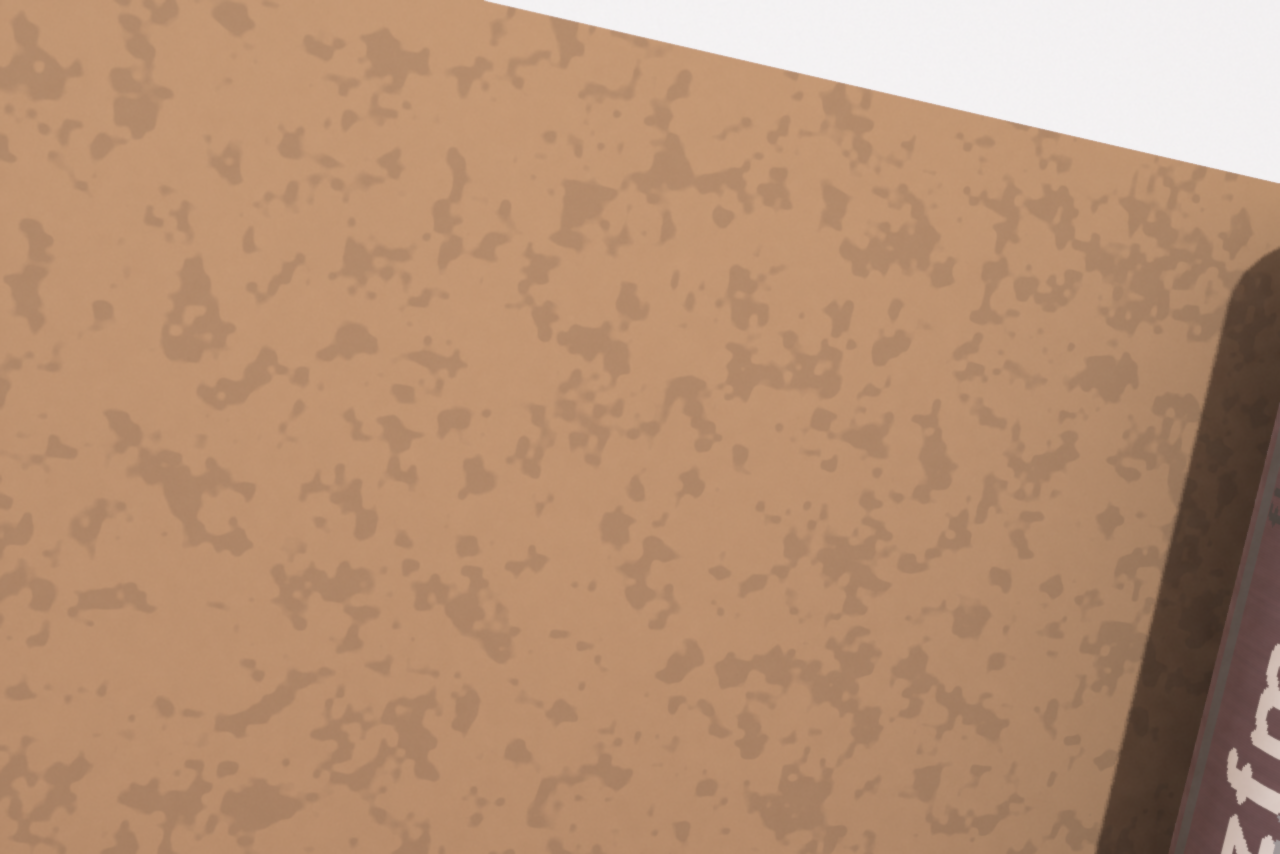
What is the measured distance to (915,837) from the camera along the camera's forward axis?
221 millimetres

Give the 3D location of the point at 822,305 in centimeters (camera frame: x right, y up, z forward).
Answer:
(2.0, 1.3, 20.5)

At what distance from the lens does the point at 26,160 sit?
178 millimetres

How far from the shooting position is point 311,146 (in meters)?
0.185

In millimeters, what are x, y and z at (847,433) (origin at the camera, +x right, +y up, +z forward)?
(23, -1, 209)

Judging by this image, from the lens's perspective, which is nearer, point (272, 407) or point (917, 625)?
point (272, 407)

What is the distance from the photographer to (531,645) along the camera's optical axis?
202mm

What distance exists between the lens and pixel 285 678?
0.194 meters

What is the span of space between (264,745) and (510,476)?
0.123 feet

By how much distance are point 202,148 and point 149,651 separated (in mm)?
50

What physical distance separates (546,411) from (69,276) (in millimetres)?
49

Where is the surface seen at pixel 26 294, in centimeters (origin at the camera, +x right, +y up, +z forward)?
(-5.8, 1.3, 18.0)

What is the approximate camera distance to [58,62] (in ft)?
0.580

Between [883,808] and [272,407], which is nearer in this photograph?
[272,407]

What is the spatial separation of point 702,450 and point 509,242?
3.1 centimetres

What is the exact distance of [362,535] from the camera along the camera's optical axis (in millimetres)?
194

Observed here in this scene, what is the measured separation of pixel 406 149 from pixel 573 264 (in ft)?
0.069

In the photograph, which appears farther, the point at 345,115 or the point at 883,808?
the point at 883,808

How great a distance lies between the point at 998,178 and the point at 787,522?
44 mm

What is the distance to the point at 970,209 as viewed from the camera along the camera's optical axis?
0.684 feet

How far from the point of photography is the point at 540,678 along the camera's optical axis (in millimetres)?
203
